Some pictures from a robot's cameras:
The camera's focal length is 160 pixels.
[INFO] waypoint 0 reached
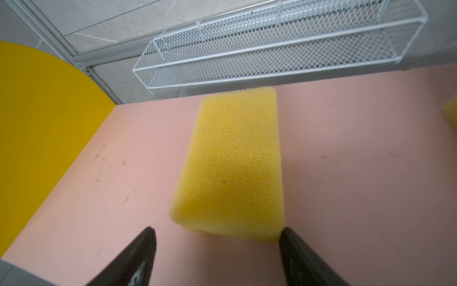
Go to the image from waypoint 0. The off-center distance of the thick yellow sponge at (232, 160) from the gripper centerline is 0.8 cm right.
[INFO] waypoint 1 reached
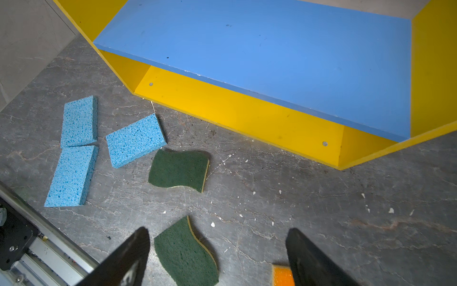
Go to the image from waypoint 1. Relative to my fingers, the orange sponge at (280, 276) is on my right.
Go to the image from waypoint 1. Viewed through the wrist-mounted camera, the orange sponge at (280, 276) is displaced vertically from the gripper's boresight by 20.3 cm down.
